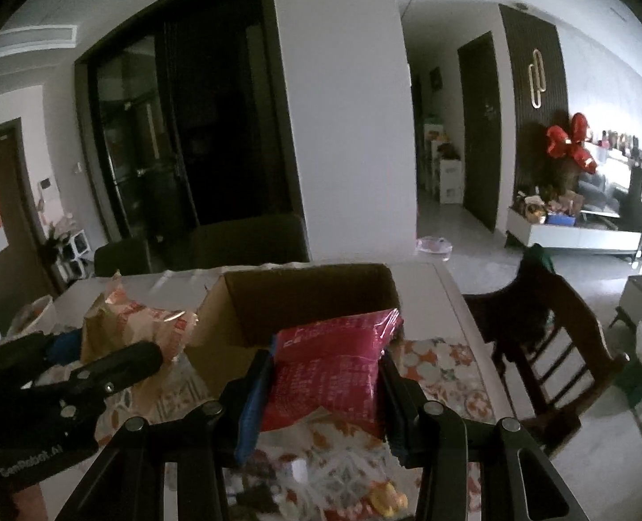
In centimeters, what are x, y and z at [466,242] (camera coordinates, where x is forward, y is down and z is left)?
(230.1, -19.1, -136.0)

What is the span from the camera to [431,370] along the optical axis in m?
0.358

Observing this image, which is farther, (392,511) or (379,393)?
(392,511)

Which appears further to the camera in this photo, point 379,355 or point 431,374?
point 431,374

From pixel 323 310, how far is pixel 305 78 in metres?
1.199

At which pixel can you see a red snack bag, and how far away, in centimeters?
(331, 367), 10.6 centimeters

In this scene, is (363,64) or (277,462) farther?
(363,64)

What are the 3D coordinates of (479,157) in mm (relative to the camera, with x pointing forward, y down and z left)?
(2516, -1175, -1738)

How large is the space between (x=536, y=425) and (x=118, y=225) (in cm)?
240.2

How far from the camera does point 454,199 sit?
3206 millimetres

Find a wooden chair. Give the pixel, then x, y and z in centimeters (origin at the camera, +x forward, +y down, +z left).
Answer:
(553, 340), at (37.7, 14.6, -46.0)

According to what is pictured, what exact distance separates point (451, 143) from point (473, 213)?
1.072 metres

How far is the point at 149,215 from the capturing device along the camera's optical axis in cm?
167.3

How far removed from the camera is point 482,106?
2.196 m

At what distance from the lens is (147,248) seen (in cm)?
81.2

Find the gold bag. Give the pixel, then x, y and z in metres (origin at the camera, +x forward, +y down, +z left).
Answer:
[127, 327], at (0.119, 0.034, 0.107)

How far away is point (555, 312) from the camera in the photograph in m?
0.383

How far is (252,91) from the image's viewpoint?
52.54 inches

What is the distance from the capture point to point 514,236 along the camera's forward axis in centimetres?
190.2

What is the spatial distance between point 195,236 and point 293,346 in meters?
0.751
